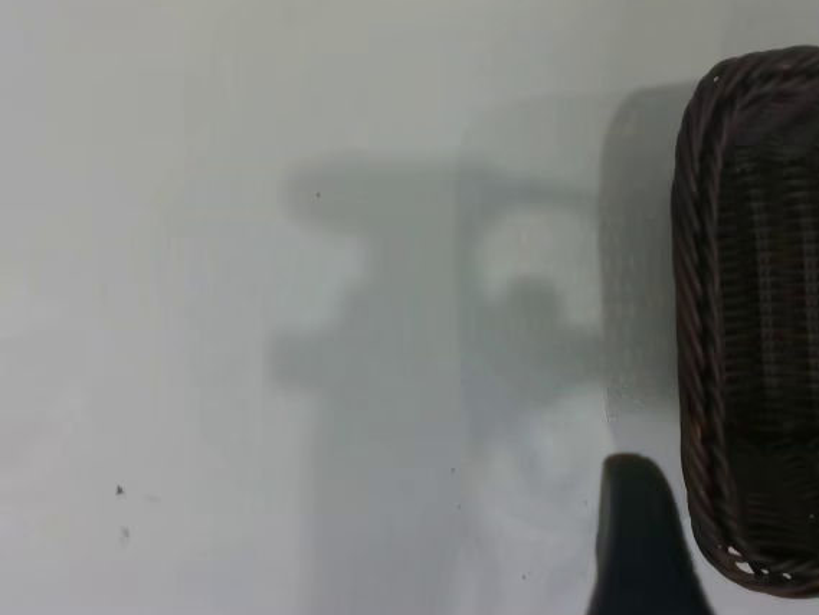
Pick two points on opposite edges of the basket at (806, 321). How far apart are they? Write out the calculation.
Real size ≈ 19.7 cm
Edges: (795, 46), (795, 596)
Size in the image = 596 − 46 = 550 px
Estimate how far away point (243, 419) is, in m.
0.415
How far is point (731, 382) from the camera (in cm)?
41.0
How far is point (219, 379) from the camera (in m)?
0.413
